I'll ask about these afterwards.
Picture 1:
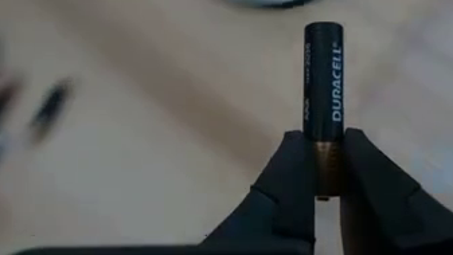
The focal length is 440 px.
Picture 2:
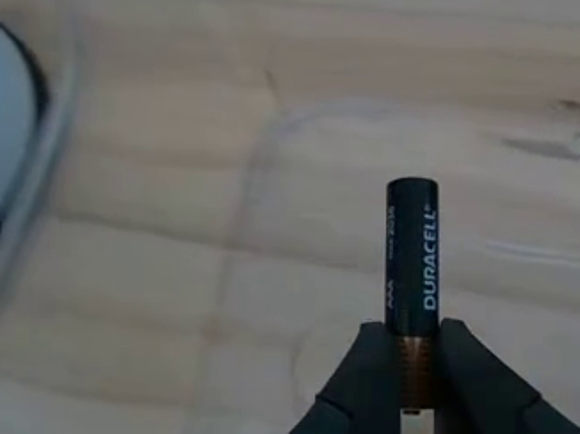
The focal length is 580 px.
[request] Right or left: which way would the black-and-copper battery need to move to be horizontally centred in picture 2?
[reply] left
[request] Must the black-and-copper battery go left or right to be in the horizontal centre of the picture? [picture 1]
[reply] left
